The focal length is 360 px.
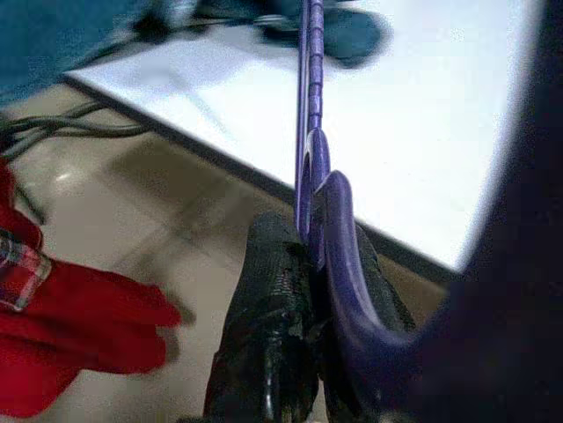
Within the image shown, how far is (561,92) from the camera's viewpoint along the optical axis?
2.46 inches

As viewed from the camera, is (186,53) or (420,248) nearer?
(420,248)

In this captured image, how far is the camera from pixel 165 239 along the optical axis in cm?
87.0

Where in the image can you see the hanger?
(310,150)

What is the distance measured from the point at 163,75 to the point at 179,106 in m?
0.042

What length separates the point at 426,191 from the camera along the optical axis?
19.1 cm

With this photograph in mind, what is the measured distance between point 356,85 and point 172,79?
0.430ft

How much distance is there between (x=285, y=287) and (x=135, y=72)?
0.816 feet

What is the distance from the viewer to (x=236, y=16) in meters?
0.287

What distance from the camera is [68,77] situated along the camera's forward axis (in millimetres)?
263

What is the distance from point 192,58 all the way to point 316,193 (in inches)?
8.92

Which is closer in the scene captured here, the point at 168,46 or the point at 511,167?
the point at 511,167

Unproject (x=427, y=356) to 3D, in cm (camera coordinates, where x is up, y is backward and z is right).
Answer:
(-2.7, -6.5, 2.7)

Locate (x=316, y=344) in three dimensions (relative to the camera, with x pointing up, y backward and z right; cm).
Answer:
(-2.5, -6.4, 0.6)

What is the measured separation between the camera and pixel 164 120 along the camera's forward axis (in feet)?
0.731

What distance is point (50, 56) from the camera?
0.254m

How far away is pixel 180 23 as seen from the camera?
11.45 inches

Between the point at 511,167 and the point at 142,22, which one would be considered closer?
the point at 511,167
